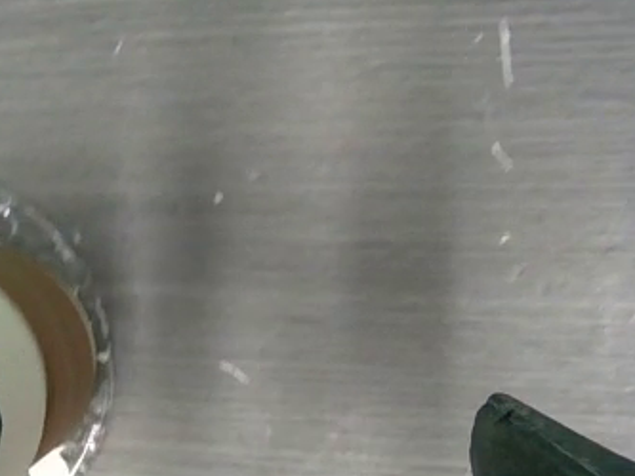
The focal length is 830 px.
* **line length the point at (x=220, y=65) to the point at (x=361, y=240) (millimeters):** 62
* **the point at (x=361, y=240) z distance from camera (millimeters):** 231
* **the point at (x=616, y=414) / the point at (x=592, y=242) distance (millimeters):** 47
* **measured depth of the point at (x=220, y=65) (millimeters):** 233
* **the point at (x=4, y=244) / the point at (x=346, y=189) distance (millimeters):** 103
